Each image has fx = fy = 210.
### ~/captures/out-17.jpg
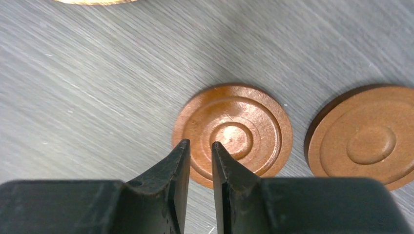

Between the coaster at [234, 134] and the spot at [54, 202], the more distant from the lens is the coaster at [234, 134].
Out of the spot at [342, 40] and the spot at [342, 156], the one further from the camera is the spot at [342, 156].
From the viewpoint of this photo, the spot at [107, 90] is 195 millimetres away.
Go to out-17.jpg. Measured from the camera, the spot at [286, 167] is 212 millimetres away.
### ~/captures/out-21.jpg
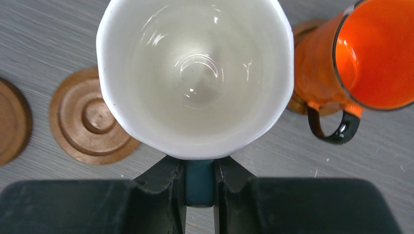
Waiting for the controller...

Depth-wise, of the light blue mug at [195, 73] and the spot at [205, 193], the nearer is the spot at [205, 193].
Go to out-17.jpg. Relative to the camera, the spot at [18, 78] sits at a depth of 198 millimetres.
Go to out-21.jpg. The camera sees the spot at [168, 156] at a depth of 108 millimetres.
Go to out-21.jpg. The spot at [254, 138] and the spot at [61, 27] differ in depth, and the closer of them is the spot at [254, 138].
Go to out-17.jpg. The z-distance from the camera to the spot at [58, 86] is 198 millimetres.
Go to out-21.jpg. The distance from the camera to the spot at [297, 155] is 255 millimetres.
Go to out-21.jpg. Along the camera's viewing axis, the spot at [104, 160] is 239 millimetres out.
